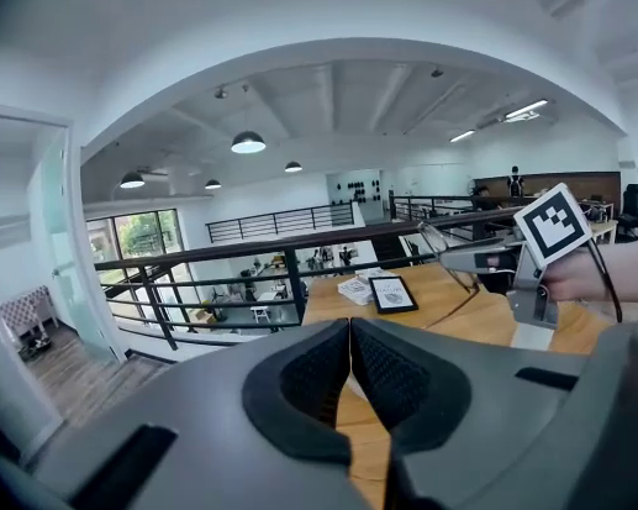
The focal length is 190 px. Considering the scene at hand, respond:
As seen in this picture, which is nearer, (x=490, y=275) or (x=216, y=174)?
(x=490, y=275)

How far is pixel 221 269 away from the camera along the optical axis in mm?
7833

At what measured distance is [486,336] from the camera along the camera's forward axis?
419 millimetres

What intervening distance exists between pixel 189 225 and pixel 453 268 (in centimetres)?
810.6

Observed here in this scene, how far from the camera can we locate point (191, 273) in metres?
6.620

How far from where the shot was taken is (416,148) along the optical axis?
5.853 m

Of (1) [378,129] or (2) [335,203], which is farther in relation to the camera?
(2) [335,203]

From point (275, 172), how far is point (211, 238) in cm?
396.1

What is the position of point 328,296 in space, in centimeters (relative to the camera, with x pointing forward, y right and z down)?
(83.5, 4.2, 19.0)

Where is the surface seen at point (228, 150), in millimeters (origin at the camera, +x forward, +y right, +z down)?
(5213, -2998, -3277)

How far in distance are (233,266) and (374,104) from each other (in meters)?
8.395

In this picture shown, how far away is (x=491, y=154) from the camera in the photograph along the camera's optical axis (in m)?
4.462

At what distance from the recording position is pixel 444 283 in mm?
741

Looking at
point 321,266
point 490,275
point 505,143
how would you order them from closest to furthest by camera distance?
1. point 490,275
2. point 505,143
3. point 321,266

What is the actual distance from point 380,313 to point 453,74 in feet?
15.845

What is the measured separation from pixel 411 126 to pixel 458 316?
678.4cm

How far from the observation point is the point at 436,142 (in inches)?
223.59

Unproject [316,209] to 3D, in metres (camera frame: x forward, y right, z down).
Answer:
(6.902, -0.112, -1.725)

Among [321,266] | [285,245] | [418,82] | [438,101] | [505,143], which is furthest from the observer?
[321,266]

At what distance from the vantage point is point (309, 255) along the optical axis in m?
9.420

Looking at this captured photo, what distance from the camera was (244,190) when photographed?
6.728 meters

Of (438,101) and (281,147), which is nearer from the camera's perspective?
(438,101)

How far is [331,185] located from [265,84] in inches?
183.75
